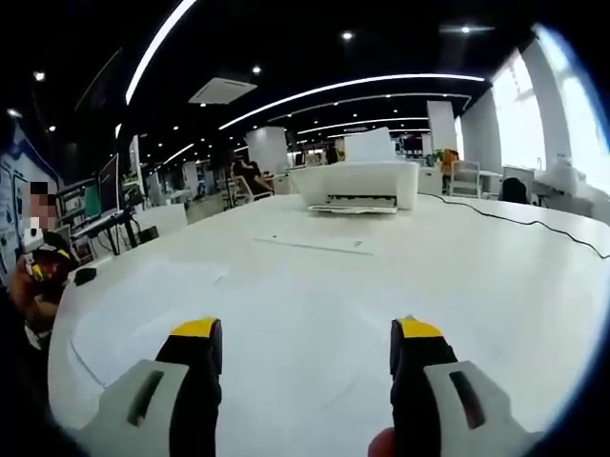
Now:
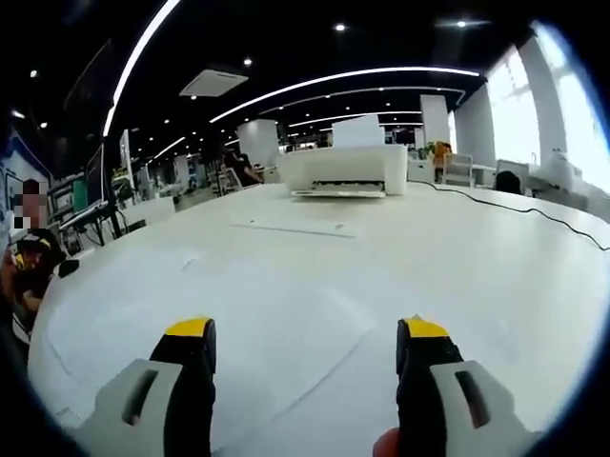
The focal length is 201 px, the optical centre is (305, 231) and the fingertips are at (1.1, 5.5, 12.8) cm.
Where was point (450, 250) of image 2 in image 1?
[457, 265]
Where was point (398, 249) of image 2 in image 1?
[412, 265]
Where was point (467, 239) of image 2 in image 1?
[473, 254]
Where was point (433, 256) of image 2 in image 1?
[442, 271]
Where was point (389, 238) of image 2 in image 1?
[403, 255]
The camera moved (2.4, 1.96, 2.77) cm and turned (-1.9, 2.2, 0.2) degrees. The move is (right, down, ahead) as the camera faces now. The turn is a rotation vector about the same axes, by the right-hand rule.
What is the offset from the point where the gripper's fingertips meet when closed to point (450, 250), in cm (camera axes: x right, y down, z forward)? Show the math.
Same point in image 1: (457, 265)
Lens distortion: too large to triangulate
Depth by eye ~ 21.5 cm
Right of the camera ~ 19.2 cm
Down from the camera ~ 2.6 cm
From the fingertips = (right, down, depth) - fingertips = (19.2, 2.6, 21.5) - (1.1, 5.5, 12.8) = (18.1, -2.9, 8.7) cm
Between the fingers? no
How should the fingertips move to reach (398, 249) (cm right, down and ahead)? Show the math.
Same point in image 1: (412, 265)
Lens distortion: too large to triangulate
Depth by eye ~ 24.1 cm
Right of the camera ~ 12.2 cm
Down from the camera ~ 2.4 cm
From the fingertips = (right, down, depth) - fingertips = (12.2, 2.4, 24.1) - (1.1, 5.5, 12.8) = (11.1, -3.1, 11.3) cm
Between the fingers? no
